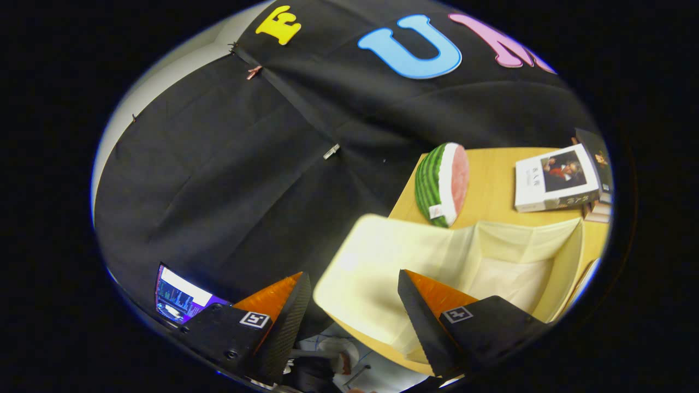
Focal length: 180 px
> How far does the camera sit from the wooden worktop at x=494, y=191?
40.0cm
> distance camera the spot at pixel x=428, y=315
7.3cm
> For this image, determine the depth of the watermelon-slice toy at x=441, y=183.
41.0cm
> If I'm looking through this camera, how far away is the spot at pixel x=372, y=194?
108.9cm
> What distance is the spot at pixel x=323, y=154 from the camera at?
90.4cm
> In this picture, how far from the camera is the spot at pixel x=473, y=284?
29.3cm
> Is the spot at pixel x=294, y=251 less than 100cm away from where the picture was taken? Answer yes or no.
yes
